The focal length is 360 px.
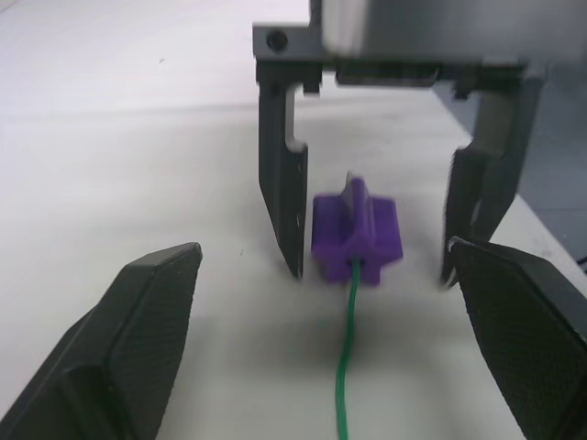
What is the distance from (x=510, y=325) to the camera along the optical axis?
7.2 centimetres

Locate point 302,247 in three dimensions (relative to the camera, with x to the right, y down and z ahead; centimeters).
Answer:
(0.3, 1.0, 13.4)

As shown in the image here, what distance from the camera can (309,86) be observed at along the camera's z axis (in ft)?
0.360

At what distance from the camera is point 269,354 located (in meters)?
0.119

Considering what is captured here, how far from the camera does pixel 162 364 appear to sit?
0.233ft

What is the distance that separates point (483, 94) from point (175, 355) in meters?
0.118

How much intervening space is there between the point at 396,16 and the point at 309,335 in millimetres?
98

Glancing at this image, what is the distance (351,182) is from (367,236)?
0.072 feet

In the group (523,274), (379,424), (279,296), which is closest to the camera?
(523,274)

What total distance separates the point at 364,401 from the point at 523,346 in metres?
0.056

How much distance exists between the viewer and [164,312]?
0.073 metres

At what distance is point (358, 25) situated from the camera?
70 mm

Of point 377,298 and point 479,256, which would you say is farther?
point 377,298

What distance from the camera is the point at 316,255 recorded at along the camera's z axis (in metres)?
0.125

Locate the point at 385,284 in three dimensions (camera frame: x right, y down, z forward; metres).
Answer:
(0.036, 0.025, 0.140)

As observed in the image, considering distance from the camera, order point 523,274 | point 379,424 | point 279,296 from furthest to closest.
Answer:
point 279,296, point 379,424, point 523,274

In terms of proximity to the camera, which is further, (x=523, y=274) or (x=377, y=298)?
(x=377, y=298)

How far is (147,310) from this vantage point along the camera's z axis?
66 millimetres

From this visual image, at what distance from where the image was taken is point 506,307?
0.073 metres

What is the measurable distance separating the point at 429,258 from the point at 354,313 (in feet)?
0.138

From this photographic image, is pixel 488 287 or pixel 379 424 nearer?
pixel 488 287

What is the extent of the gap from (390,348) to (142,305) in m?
0.086

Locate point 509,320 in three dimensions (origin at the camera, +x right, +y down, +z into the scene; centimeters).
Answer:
(4.4, 2.1, 7.2)
